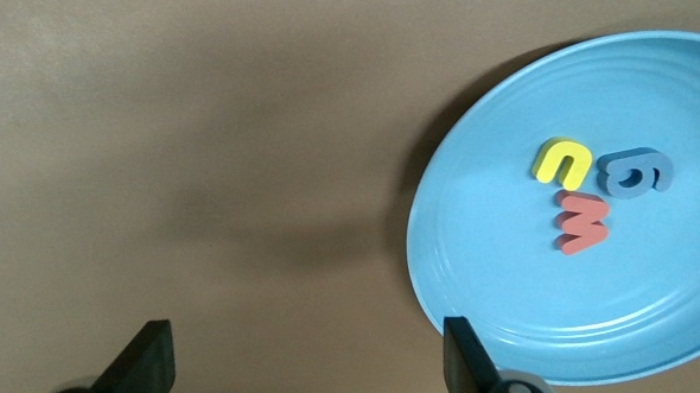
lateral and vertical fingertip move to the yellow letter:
Right: 124mm; up: 50mm.
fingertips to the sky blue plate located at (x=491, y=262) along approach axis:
89mm.
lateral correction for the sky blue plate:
Right.
